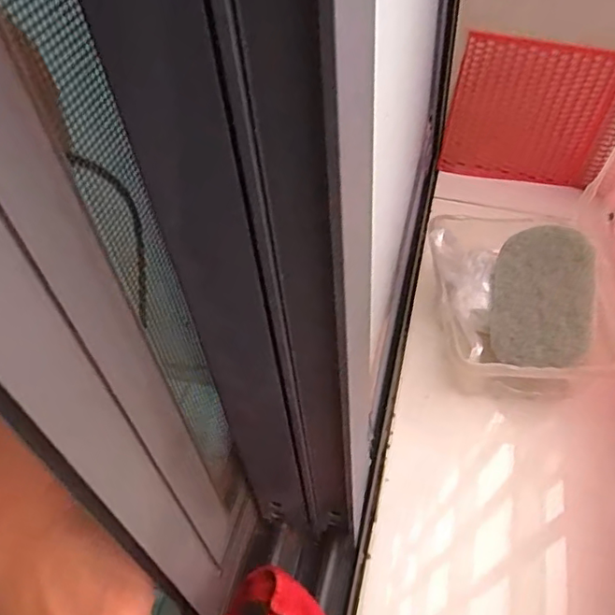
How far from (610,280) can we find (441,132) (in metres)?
0.25

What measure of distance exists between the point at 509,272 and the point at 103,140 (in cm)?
39.2

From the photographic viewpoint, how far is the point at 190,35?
0.13 metres

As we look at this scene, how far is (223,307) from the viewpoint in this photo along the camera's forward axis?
0.21 meters

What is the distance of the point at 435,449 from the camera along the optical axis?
103.4cm

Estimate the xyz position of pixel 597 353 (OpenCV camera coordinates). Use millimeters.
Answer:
(216, 34, 417)

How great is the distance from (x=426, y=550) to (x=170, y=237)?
106.6 cm

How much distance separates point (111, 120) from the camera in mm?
161

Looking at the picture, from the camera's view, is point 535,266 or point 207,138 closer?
point 207,138

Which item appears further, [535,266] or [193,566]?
[535,266]

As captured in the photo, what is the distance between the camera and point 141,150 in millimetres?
167

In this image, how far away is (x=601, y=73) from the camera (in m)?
0.55

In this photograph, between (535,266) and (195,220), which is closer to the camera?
(195,220)

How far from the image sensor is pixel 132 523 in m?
0.21

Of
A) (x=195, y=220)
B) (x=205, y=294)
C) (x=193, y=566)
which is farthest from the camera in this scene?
(x=193, y=566)

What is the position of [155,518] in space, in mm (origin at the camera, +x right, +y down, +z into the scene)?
(-60, 83, 223)

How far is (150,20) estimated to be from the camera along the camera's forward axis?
0.13 meters

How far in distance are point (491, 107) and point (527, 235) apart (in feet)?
0.61

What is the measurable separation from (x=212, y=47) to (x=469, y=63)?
51.2 centimetres

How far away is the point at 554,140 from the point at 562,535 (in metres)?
0.42

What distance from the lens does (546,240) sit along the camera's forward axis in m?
0.48

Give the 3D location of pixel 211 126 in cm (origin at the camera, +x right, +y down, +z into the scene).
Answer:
(-2.6, -4.8, 15.4)

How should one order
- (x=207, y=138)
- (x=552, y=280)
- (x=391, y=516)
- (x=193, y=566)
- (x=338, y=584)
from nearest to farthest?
1. (x=207, y=138)
2. (x=193, y=566)
3. (x=338, y=584)
4. (x=552, y=280)
5. (x=391, y=516)
